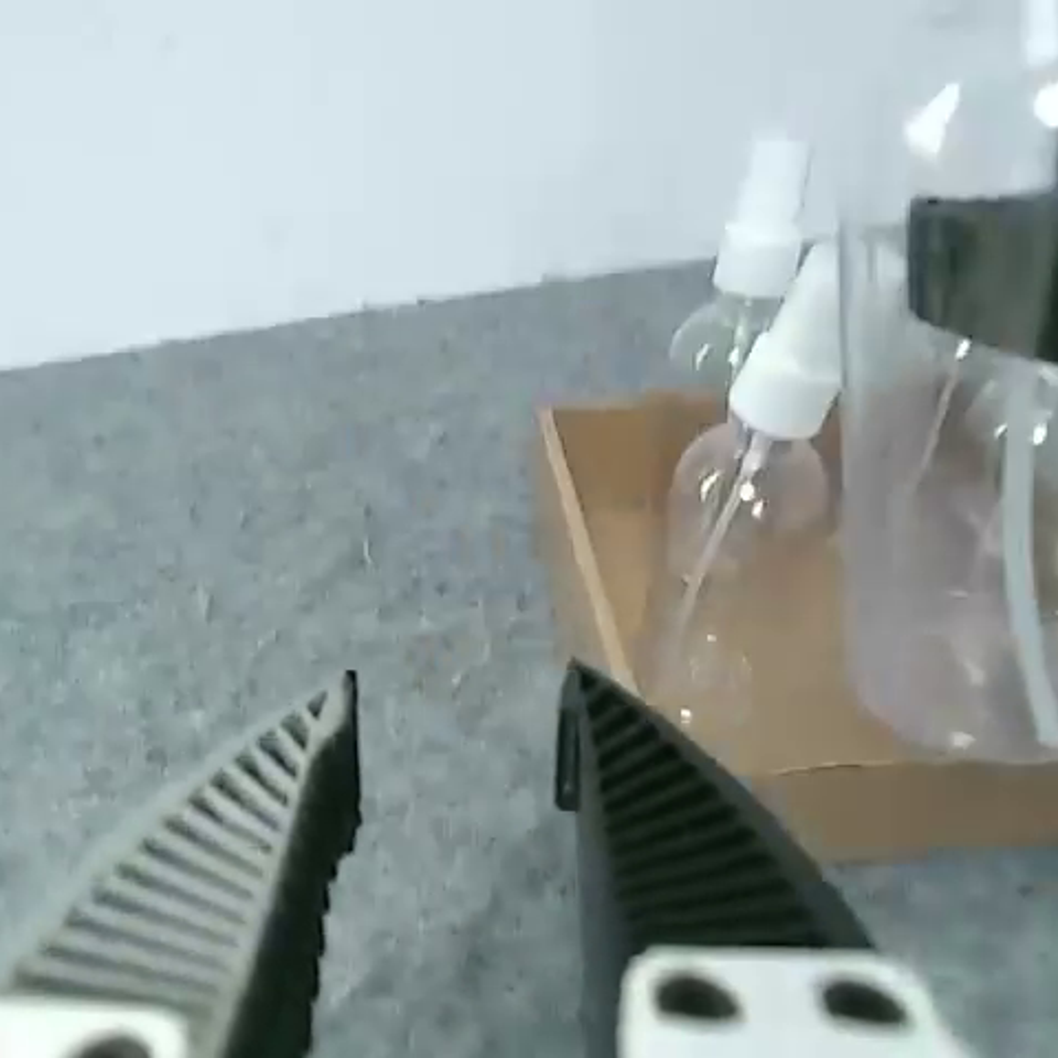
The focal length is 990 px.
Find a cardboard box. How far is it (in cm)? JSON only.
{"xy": [858, 794], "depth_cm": 25.1}
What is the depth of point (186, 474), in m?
0.41
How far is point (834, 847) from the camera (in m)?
0.27
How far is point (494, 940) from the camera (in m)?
0.26
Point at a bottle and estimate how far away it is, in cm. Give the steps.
Pixel: (761, 247)
Edge pixels: (702, 380), (800, 144)
Size in the image = sqrt((800 - 702)^2 + (380 - 144)^2) = 256 px
Real size ≈ 7.1 cm
Distance from the camera = focal length * real size / size in the image = 990 * 7.1 / 256 = 27.5 cm
